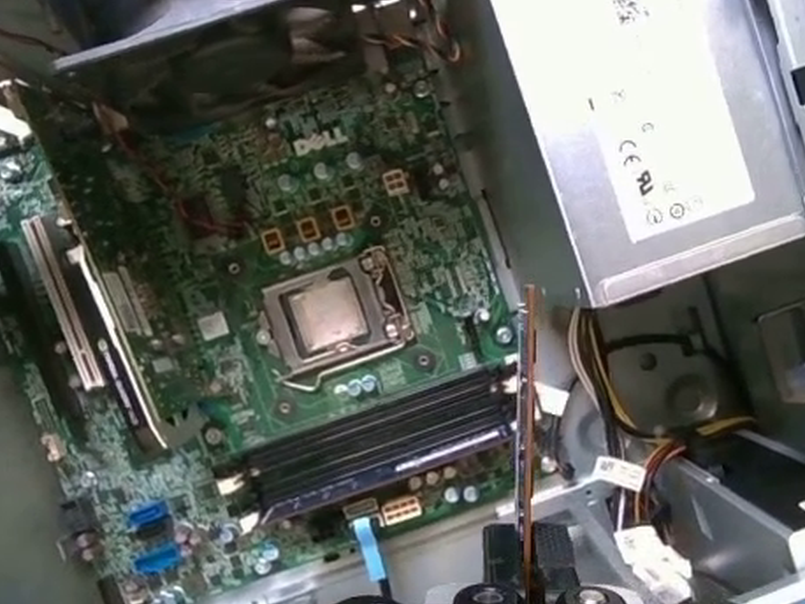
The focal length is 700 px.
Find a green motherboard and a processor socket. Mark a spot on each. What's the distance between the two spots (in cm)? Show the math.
Green motherboard: pixel (285, 255), depth ≈ 34.3 cm
Processor socket: pixel (336, 316), depth ≈ 34.9 cm
Difference in the image plane ≈ 3.9 cm
Depth difference = 34.9 − 34.3 = 0.6 cm
Total distance = √(difference in the image plane² + depth difference²) = √(3.9² + 0.6²) = 3.9 cm
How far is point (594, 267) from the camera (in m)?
0.218
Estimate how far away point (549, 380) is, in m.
0.368
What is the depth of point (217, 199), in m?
0.347
